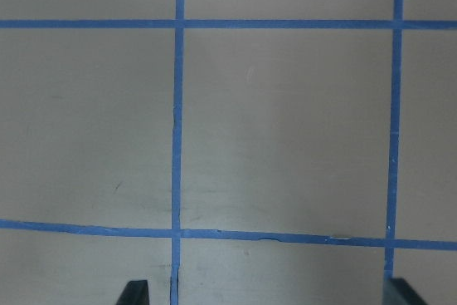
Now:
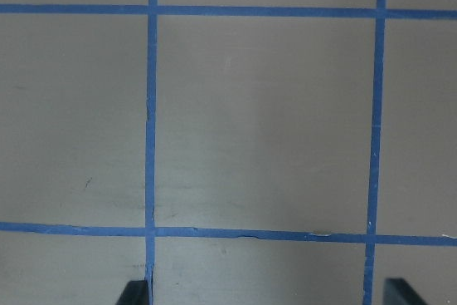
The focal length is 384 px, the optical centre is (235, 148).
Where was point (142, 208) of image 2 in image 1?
[168, 210]
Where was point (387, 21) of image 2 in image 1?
[404, 32]
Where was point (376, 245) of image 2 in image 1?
[396, 249]
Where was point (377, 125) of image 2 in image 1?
[395, 132]
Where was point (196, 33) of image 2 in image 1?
[220, 45]
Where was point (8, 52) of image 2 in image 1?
[46, 65]
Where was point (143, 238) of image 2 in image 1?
[170, 240]
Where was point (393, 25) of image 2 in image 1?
[410, 36]
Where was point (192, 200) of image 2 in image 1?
[216, 204]
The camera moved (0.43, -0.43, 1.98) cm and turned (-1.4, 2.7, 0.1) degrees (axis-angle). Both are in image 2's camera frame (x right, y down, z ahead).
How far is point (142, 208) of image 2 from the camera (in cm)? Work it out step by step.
Match in image 1: (168, 210)
Lens distortion: small
Without the rotation = (168, 210) rotated by (1.4, -2.7, -0.1) degrees = (150, 201)
Parallax in x = 150 - 142 = 8 px, too small to triangulate
Depth: about 42.1 cm
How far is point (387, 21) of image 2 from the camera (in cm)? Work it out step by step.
Match in image 1: (404, 32)
Lens distortion: small
Without the rotation = (404, 32) rotated by (1.4, -2.7, -0.1) degrees = (384, 24)
Parallax in x = 384 - 387 = -3 px, too small to triangulate
Depth: about 40.1 cm
